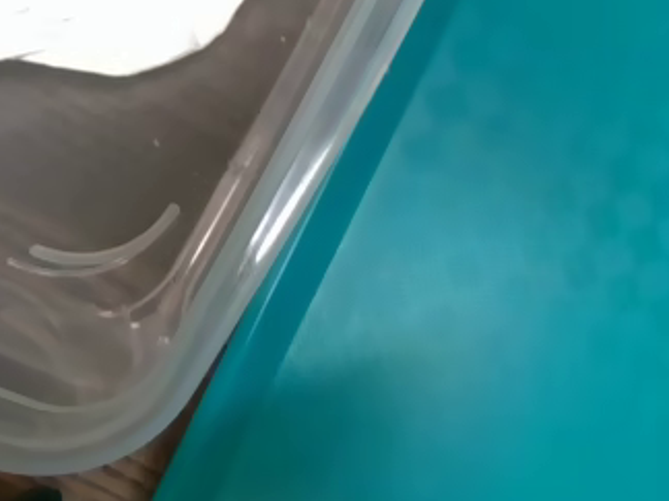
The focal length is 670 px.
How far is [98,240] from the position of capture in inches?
7.32

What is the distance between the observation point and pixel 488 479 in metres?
0.20

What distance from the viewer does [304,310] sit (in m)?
0.20

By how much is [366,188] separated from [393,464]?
83 mm

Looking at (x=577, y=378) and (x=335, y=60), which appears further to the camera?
(x=577, y=378)

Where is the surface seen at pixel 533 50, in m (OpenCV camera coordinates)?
(0.063, -0.063, 0.210)

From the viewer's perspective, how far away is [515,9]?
210 millimetres

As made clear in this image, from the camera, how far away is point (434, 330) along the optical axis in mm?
201

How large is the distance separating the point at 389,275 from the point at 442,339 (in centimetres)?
2.6

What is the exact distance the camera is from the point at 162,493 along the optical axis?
0.18 m

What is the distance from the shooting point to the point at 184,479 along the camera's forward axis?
7.02 inches

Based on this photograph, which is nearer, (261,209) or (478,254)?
(261,209)

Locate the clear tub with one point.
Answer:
(292, 186)

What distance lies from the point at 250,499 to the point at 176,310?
0.06 metres

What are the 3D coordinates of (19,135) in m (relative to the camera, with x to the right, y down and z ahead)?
(-0.081, -0.030, 0.184)

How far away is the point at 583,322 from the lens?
0.21 metres

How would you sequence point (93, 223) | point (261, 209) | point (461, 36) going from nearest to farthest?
point (261, 209)
point (93, 223)
point (461, 36)

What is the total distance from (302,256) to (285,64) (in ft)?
0.18
